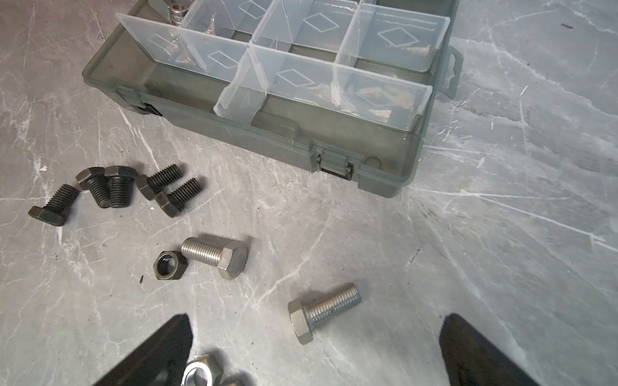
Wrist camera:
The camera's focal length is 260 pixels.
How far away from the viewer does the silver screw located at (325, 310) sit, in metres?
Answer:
about 0.180 metres
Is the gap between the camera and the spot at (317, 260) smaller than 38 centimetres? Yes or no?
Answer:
yes
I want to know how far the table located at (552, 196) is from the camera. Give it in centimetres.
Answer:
about 19.7 centimetres
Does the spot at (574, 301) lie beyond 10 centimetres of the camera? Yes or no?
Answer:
yes
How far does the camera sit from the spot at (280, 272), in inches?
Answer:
about 8.1 inches
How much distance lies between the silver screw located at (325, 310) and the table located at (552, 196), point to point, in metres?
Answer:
about 0.194 metres
